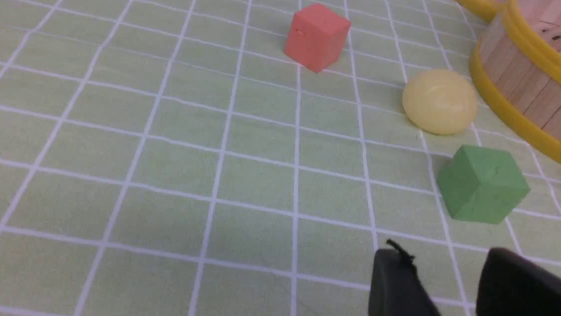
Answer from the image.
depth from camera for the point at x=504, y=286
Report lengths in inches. 4.0
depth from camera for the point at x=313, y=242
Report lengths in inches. 10.0
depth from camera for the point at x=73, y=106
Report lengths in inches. 11.1
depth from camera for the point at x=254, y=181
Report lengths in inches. 10.9
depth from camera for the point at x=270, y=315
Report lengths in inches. 8.6
